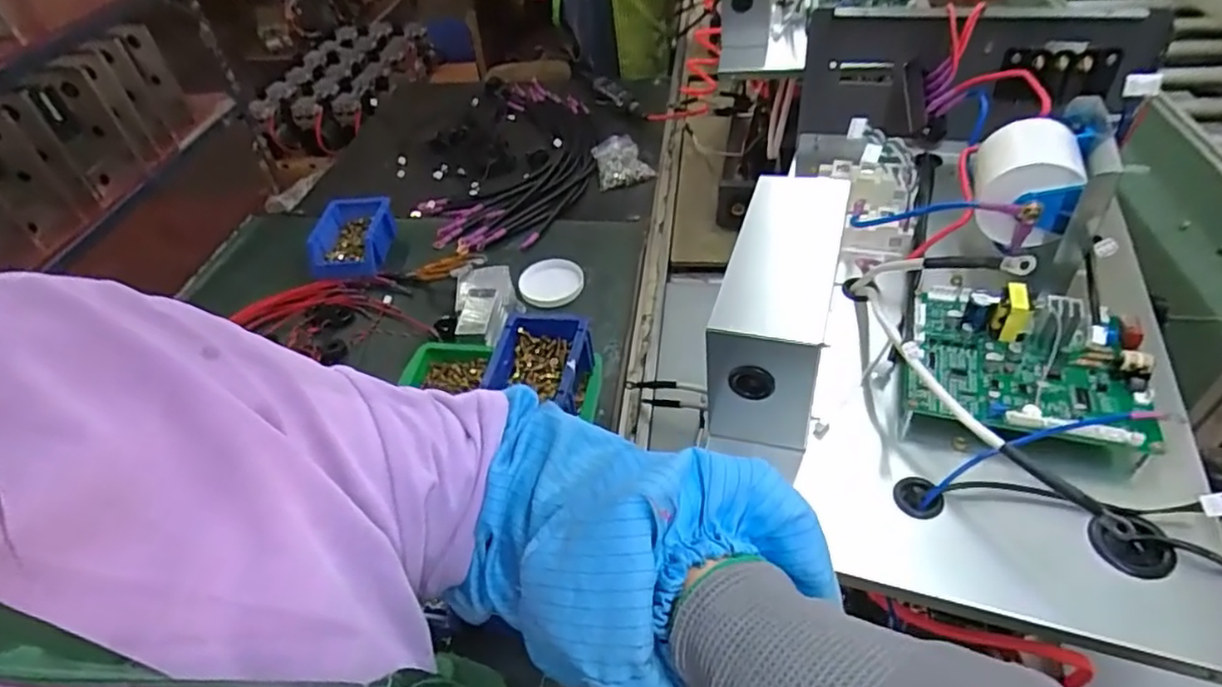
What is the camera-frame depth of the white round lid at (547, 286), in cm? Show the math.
Edge pixels: (517, 283), (585, 283)
Physical span across the view ≈ 10.8 cm
Span in the image = 585 - 517 = 68 px
Focal length ≈ 640 px
Distance = focal length × physical span / span in the image = 640 × 10.8 / 68 = 101.6 cm
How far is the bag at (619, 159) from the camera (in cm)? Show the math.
Edge pixels: (599, 186), (656, 172)
Physical span across the view ≈ 11.4 cm
Span in the image = √((656 - 599)² + (186 - 172)²) = 59 px
Distance = focal length × physical span / span in the image = 640 × 11.4 / 59 = 123.7 cm
